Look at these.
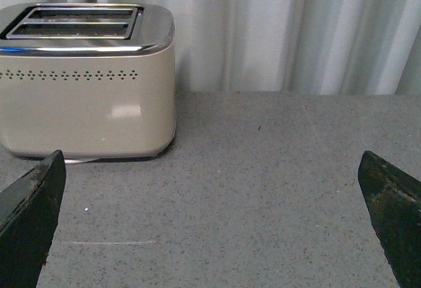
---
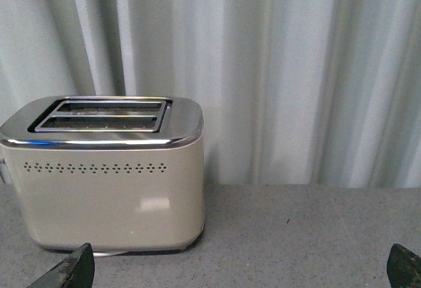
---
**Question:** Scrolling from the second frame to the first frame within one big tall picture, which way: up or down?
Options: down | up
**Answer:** down

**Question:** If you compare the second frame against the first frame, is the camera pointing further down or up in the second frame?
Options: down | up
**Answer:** up

